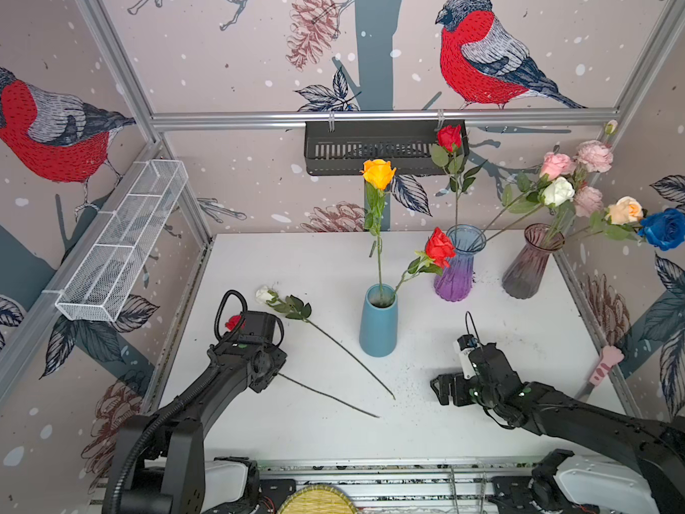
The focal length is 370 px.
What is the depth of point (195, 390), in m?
0.517
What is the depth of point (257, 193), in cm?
117.0
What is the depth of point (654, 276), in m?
0.833
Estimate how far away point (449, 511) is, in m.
0.733
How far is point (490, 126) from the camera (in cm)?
102.1
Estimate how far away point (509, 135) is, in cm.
102.7
